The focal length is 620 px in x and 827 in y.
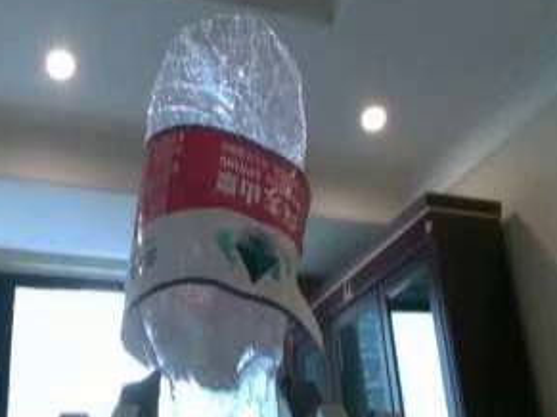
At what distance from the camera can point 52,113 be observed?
9.983 ft

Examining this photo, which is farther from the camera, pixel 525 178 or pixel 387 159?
pixel 387 159

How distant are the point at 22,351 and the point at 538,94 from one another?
10.396 ft

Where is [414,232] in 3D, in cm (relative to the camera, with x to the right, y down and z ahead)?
(61.9, 8.3, 305.8)

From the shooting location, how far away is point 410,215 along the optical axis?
120.71 inches

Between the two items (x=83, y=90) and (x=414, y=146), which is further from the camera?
(x=414, y=146)

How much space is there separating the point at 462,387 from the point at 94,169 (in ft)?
6.231

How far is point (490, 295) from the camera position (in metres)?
2.973

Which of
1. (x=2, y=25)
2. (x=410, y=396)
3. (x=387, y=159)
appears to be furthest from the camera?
(x=387, y=159)

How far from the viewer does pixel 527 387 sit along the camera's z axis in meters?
2.902

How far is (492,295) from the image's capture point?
117.25 inches

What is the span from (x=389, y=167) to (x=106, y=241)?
5.660 feet

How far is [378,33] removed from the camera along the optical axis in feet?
9.188

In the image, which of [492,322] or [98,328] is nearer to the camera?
[492,322]

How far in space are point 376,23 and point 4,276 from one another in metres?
2.728

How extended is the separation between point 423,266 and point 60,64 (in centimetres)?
180.3

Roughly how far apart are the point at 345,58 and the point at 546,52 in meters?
0.869

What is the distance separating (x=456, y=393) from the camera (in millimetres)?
2772

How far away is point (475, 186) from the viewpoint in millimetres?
3387

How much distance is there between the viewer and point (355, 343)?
138.95 inches

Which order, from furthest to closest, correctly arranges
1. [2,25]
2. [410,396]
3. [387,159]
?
[387,159], [410,396], [2,25]

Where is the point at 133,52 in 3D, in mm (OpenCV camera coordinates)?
(-652, -524, 2729)

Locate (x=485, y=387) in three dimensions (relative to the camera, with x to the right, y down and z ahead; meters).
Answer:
(0.855, 0.567, 2.809)
